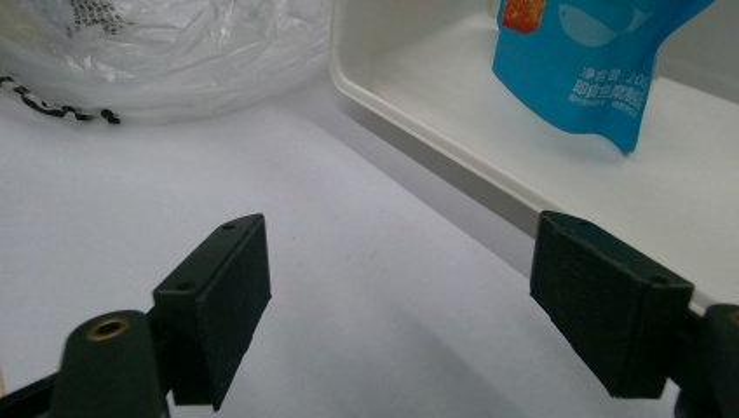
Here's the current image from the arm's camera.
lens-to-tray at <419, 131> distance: 17.3cm
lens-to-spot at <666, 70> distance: 24.4cm
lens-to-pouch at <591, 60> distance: 17.7cm
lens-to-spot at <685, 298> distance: 6.3cm
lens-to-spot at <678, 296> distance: 6.3cm
